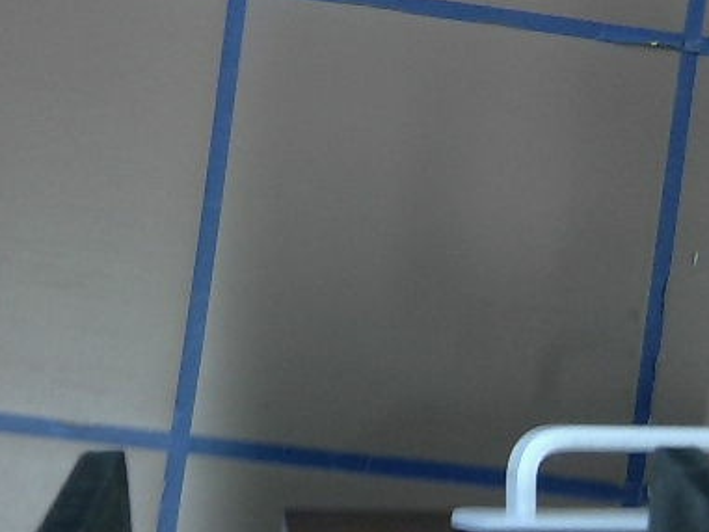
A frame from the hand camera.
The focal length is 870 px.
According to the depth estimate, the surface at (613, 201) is 46.7 centimeters from the camera.
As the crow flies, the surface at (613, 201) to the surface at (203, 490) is 26.3 centimeters.
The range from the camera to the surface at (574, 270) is 46.5 centimeters.
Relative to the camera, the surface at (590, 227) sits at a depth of 46.6 centimeters.
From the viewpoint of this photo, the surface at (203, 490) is 44.7 centimeters away.
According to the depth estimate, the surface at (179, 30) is 44.6 centimeters from the camera.
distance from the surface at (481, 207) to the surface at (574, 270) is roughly 6.0 centimeters
